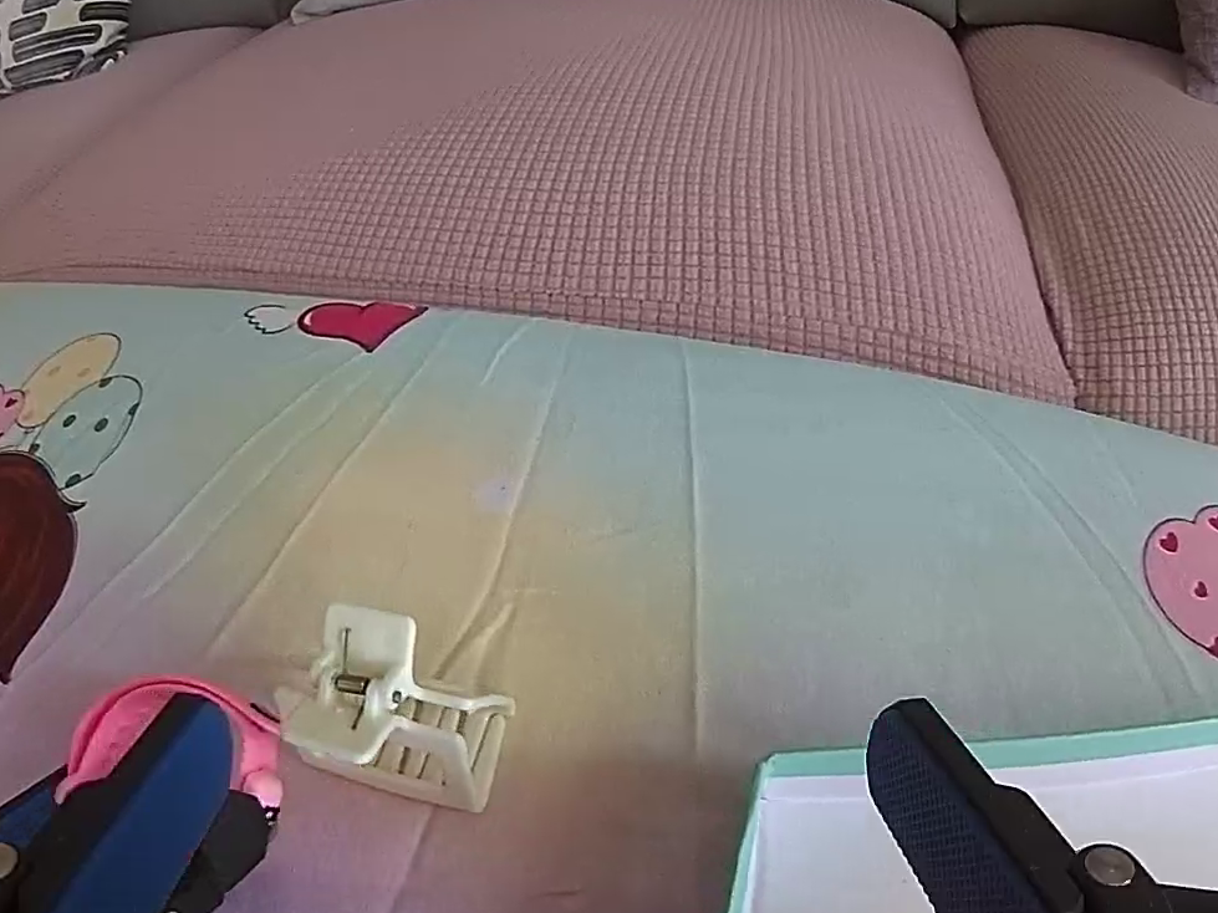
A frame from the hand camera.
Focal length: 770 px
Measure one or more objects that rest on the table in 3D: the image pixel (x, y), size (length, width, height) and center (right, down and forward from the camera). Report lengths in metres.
1. white plastic clip: [366, 718]; [0.041, 0.036, 0.041]; [-0.046, 0.063, 0.163] m

